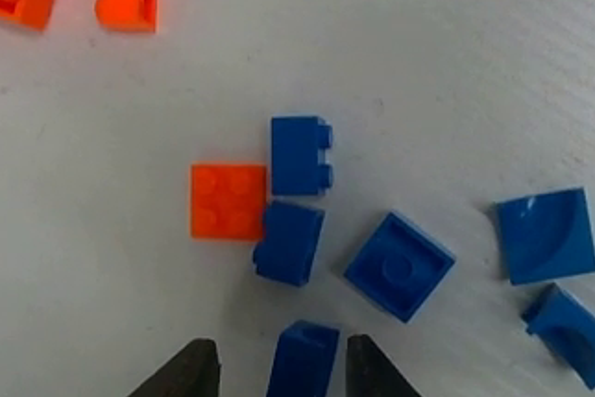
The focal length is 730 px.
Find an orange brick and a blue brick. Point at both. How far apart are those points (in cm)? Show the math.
Orange brick: at (226, 189), depth ≈ 15.3 cm
Blue brick: at (547, 242), depth ≈ 13.7 cm
Gap in the image plane ≈ 6.3 cm
Depth gap = 15.3 − 13.7 = 1.6 cm
Distance = √(gap in the image plane² + depth gap²) = √(6.3² + 1.6²) = 6.5 cm
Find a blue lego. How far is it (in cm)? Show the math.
Pixel: (400, 266)
Opposite edges: (366, 242), (432, 292)
Apparent size = √((432 − 366)² + (292 − 242)²) = 83 px
Actual size ≈ 1.6 cm
Depth = focal length × actual size / apparent size = 730 × 1.6 / 83 = 14.1 cm
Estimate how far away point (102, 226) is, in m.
0.164
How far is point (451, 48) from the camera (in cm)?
14.3
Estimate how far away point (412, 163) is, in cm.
14.7
